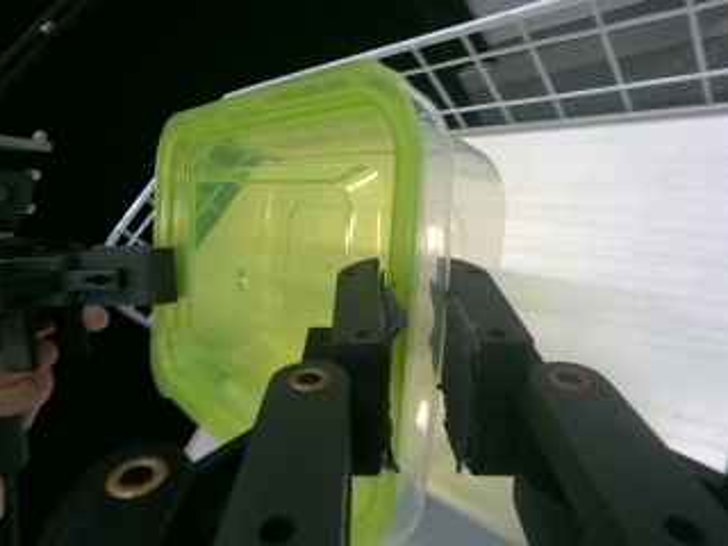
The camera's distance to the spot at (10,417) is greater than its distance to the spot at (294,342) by 4.8 centimetres.
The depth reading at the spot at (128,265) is 22.1 centimetres.
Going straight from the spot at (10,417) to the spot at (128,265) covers 10.9 centimetres.
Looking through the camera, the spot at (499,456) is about 7.6 centimetres away.
